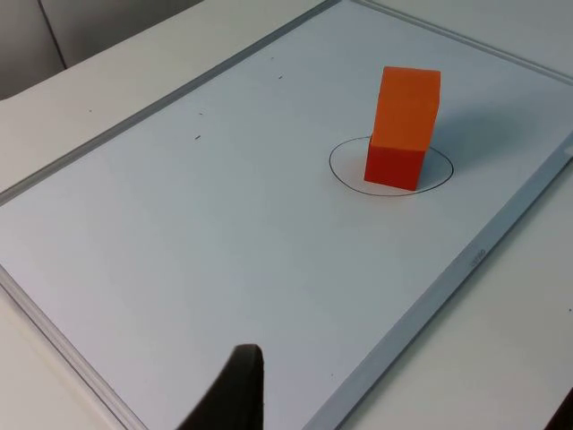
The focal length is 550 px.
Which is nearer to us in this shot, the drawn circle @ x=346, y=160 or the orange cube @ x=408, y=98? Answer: orange cube
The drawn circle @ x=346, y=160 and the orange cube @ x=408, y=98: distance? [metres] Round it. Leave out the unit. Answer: 0.11
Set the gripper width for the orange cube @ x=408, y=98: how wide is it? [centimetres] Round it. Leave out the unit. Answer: 5
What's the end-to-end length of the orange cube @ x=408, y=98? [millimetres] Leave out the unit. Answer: 109
